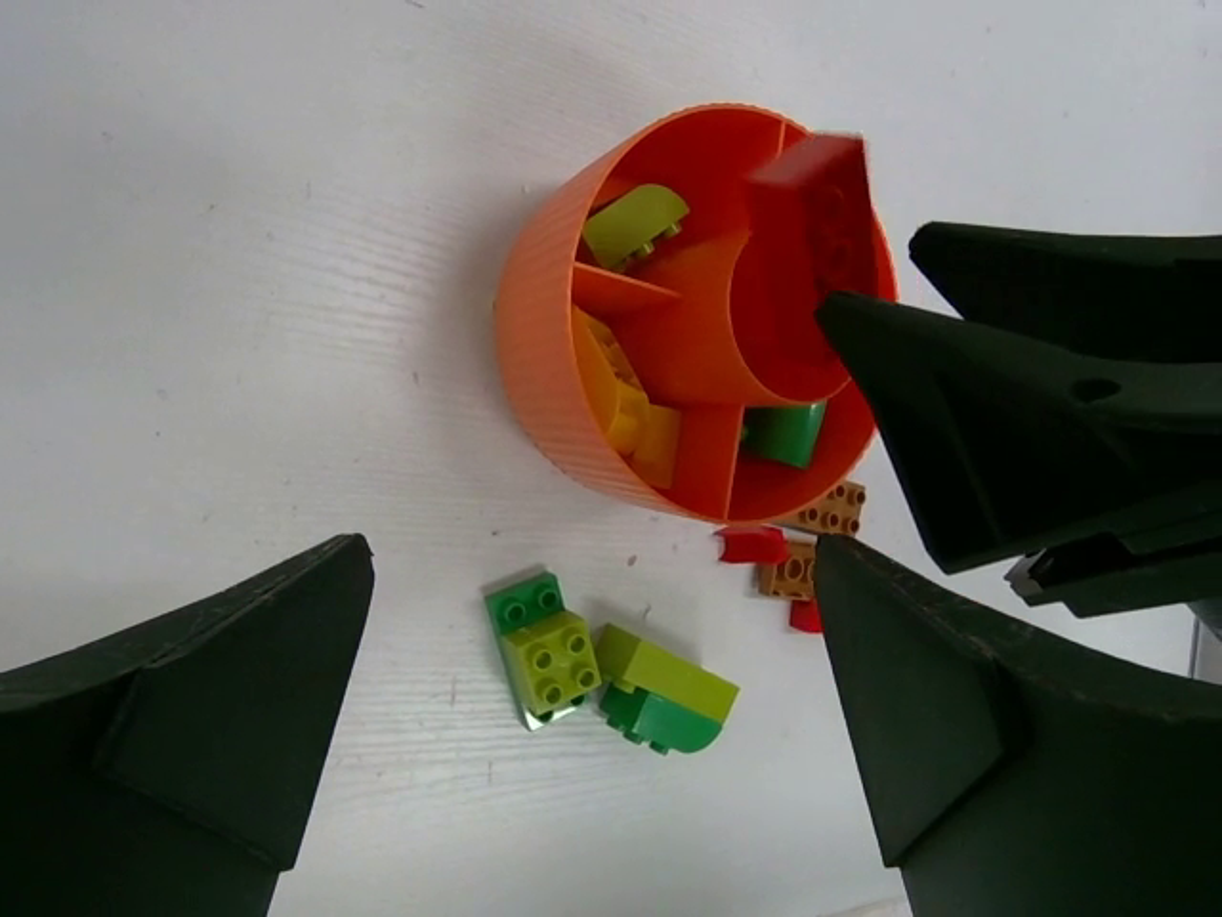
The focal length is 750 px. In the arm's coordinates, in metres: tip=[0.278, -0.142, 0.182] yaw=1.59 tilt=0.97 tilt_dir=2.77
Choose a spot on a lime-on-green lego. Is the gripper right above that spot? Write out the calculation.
Lime-on-green lego: at (548, 654)
Where the gripper would land: (395, 503)
Offset right in the picture ≈ 0.055 m
Offset up in the picture ≈ -0.063 m
Picture right, in the arm's axes = (cos(yaw), sin(yaw)) = (cos(1.59), sin(1.59)) = (-0.019, 1.000)
Picture up, in the arm's axes = (-sin(yaw), cos(yaw)) = (-1.000, -0.019)
Move = offset right × picture right + offset up × picture up = 0.055 × (-0.019, 1.000) + (-0.063) × (-1.000, -0.019) = (0.062, 0.056) m
Goal = tip + move = (0.278, -0.142) + (0.062, 0.056) = (0.340, -0.086) m
Distance to move = √(0.062² + 0.056²) = 0.084 m
Lined up (within 0.02 m)? 0.084 ≥ 0.02, so no
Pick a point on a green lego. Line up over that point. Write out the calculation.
Green lego: at (646, 717)
Where the gripper would land: (395, 503)
Offset right in the picture ≈ 0.102 m
Offset up in the picture ≈ -0.099 m
Picture right, in the arm's axes = (cos(yaw), sin(yaw)) = (cos(1.59), sin(1.59)) = (-0.019, 1.000)
Picture up, in the arm's axes = (-sin(yaw), cos(yaw)) = (-1.000, -0.019)
Move = offset right × picture right + offset up × picture up = 0.102 × (-0.019, 1.000) + (-0.099) × (-1.000, -0.019) = (0.097, 0.104) m
Goal = tip + move = (0.278, -0.142) + (0.097, 0.104) = (0.375, -0.038) m
Distance to move = √(0.097² + 0.104²) = 0.142 m
Lined up before the move (within 0.02 m)? 0.142 ≥ 0.02, so no
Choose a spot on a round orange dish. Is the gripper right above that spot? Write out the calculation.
Round orange dish: at (680, 316)
Where the gripper would land: (395, 503)
Offset right in the picture ≈ 0.074 m
Offset up in the picture ≈ 0.065 m
Picture right, in the arm's axes = (cos(yaw), sin(yaw)) = (cos(1.59), sin(1.59)) = (-0.019, 1.000)
Picture up, in the arm's axes = (-sin(yaw), cos(yaw)) = (-1.000, -0.019)
Move = offset right × picture right + offset up × picture up = 0.074 × (-0.019, 1.000) + 0.065 × (-1.000, -0.019) = (-0.066, 0.073) m
Goal = tip + move = (0.278, -0.142) + (-0.066, 0.073) = (0.212, -0.069) m
Distance to move = √((-0.066)² + 0.073²) = 0.098 m
Lined up (within 0.02 m)? 0.098 ≥ 0.02, so no
